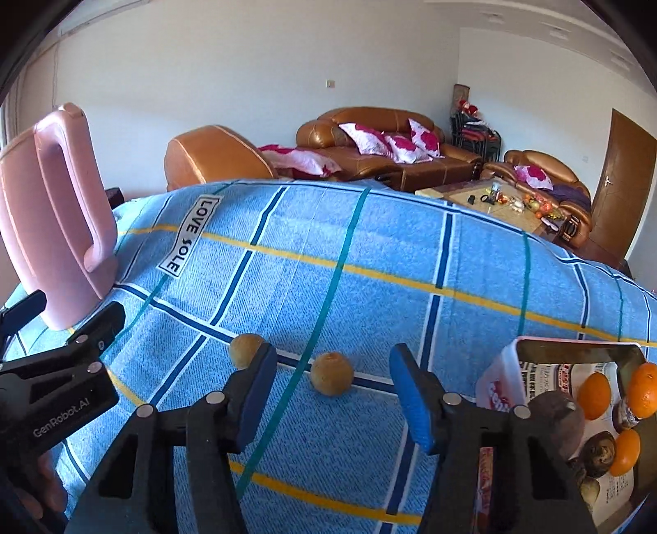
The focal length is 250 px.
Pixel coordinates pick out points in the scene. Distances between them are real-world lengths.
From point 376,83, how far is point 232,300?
303.9 centimetres

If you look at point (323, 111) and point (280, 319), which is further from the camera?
point (323, 111)

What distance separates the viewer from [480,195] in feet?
4.378

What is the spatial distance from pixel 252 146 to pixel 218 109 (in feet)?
3.950

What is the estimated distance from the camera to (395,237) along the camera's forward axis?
194 mm

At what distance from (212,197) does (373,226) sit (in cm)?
17.2

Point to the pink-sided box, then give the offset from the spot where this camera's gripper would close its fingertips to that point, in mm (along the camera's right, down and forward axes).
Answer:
[505, 378], offset (97, 18, -19)

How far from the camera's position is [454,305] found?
0.172 m

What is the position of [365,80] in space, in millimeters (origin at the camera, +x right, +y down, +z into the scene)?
(372, -2184, 2061)

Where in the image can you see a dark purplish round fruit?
(554,419)

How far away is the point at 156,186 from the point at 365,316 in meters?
2.152

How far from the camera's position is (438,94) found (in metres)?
2.687

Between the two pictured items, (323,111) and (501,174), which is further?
(501,174)

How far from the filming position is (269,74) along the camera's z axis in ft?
5.100

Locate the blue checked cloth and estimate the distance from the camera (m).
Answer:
(369,255), 0.194 m

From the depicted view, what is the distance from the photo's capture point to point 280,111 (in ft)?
6.036

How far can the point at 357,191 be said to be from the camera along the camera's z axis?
22.0cm

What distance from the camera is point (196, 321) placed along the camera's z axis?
179 millimetres

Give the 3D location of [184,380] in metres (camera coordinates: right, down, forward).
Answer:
(-0.100, 0.066, 0.141)

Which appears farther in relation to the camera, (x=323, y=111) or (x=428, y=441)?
(x=323, y=111)
